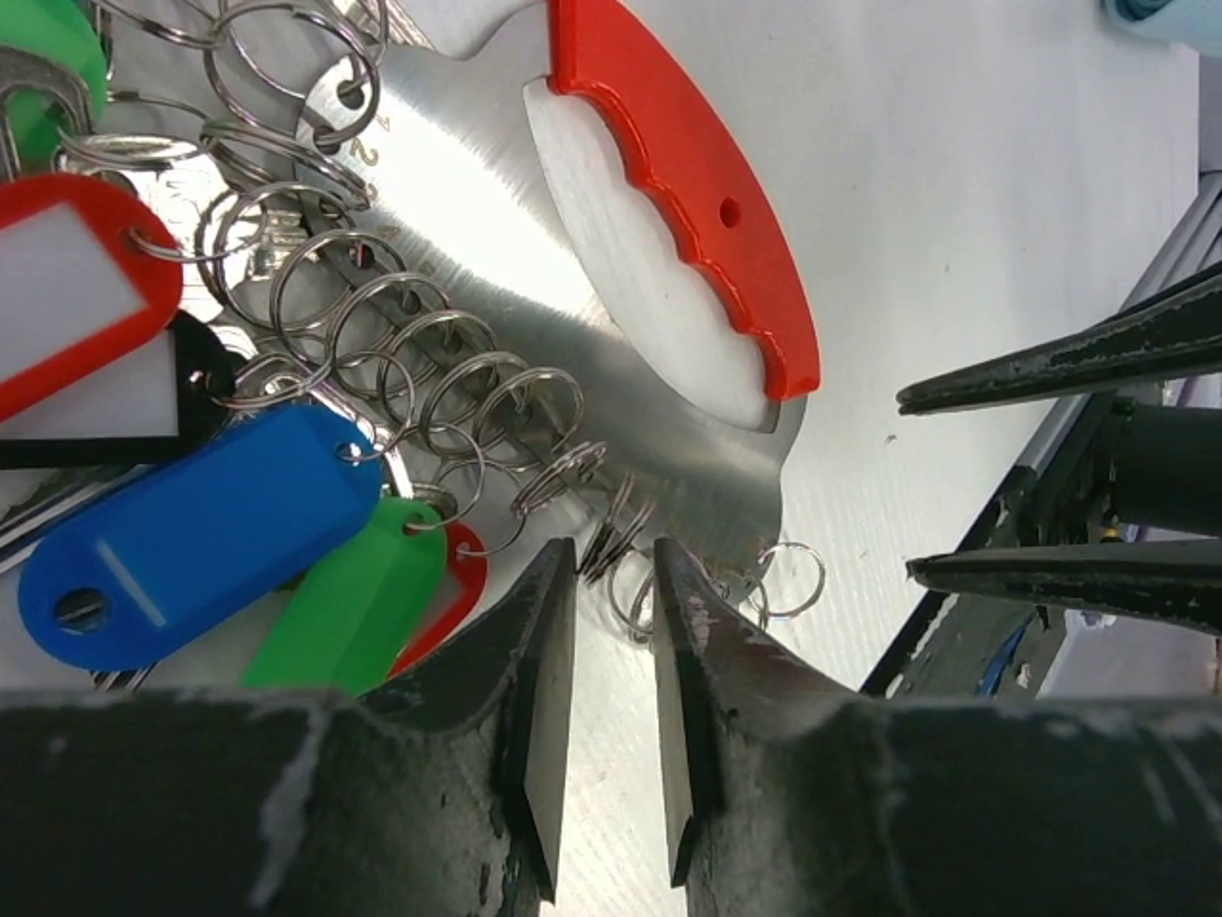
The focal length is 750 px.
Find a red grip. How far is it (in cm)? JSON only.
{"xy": [684, 161], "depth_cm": 16.1}
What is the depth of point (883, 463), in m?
0.24
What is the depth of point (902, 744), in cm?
3.2
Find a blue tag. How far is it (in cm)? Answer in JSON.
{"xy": [176, 553], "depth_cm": 9.9}
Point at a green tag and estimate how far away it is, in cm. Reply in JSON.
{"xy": [363, 600], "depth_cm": 11.5}
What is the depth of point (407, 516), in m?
0.12
